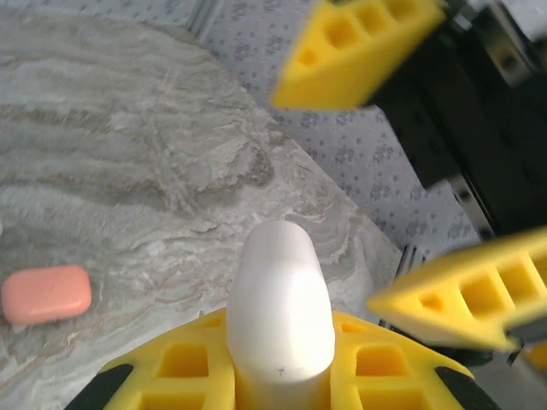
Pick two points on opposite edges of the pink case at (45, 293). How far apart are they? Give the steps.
Real span ≈ 4.3 cm
Edges: (41, 268), (50, 321)
Span in pixels = √((50 - 41)² + (321 - 268)²) = 54 px
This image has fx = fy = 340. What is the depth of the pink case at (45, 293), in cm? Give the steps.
Depth = focal length · real span / span in pixels = 340 · 4.3 / 54 = 27.1 cm
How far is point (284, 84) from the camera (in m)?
0.111
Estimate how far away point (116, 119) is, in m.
0.457
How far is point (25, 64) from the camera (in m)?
0.421
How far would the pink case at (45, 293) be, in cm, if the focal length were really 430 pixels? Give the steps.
Depth = focal length · real span / span in pixels = 430 · 4.3 / 54 = 34.2 cm
